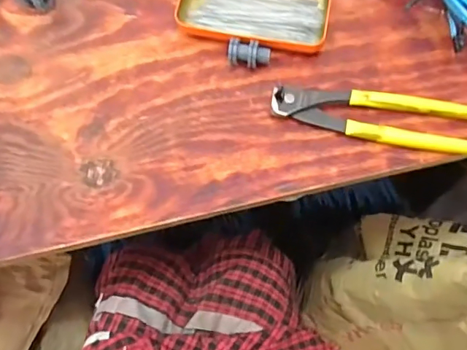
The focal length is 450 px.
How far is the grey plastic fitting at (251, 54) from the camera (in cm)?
42.2
